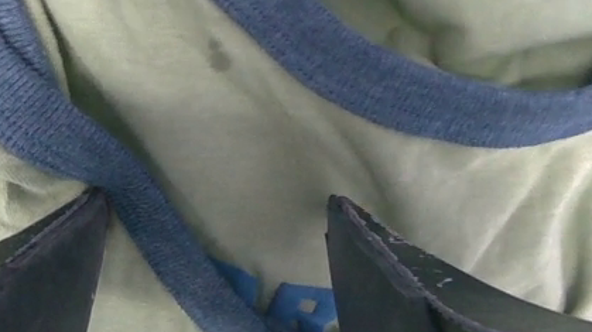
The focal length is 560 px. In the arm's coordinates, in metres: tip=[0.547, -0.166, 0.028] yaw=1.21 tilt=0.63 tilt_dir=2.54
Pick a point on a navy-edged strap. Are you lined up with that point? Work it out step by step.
Navy-edged strap: at (10, 99)
Spot straight below the gripper: (214, 204)
Error right in the picture ≈ -0.047 m
Error up in the picture ≈ 0.032 m
Picture right, in the arm's axes = (cos(yaw), sin(yaw)) = (cos(1.21), sin(1.21)) = (0.353, 0.936)
Picture up, in the arm's axes = (-sin(yaw), cos(yaw)) = (-0.936, 0.353)
Move = error right × picture right + error up × picture up = -0.047 × (0.353, 0.936) + 0.032 × (-0.936, 0.353) = (-0.047, -0.033) m
New position = tip + move = (0.547, -0.166) + (-0.047, -0.033) = (0.500, -0.199) m
Distance to move = √((-0.047)² + (-0.033)²) = 0.057 m
Lined up (within 0.02 m)? 0.057 ≥ 0.02, so no
